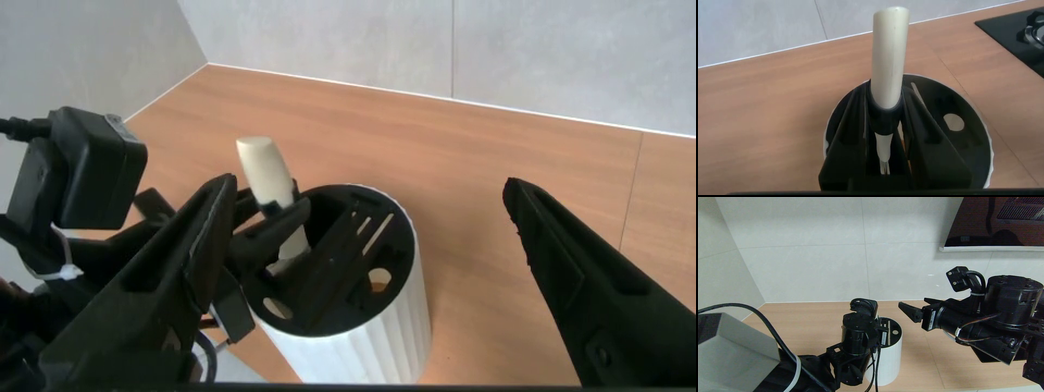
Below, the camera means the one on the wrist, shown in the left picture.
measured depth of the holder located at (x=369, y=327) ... 24.4 centimetres
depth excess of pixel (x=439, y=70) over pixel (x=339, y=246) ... 40.8 centimetres
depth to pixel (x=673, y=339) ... 6.3 centimetres
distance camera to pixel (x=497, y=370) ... 38.5 centimetres
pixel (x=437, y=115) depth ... 71.6 centimetres
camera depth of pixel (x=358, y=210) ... 31.1 centimetres
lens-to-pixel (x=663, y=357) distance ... 6.1 centimetres
